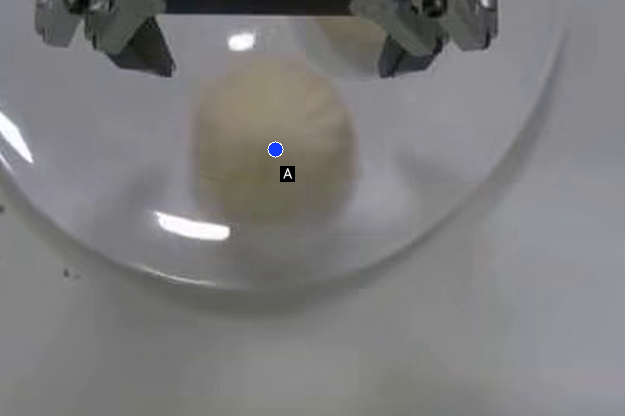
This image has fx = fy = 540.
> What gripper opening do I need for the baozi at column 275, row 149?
8 cm
